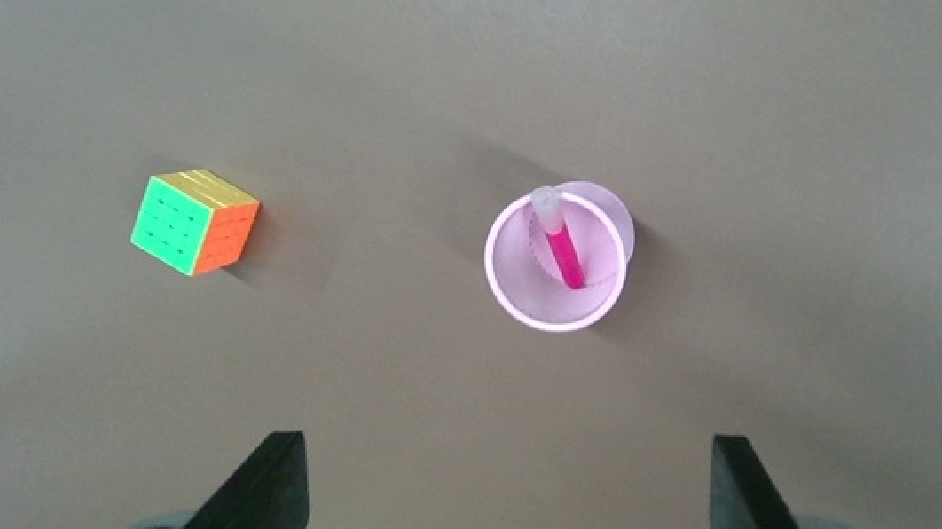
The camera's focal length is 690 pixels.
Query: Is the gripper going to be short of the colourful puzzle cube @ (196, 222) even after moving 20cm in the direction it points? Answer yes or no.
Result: Yes.
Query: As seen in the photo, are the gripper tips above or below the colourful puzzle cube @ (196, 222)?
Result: In the photo, the gripper tips are below the colourful puzzle cube @ (196, 222).
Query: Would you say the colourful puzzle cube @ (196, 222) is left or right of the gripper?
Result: Looks like left.
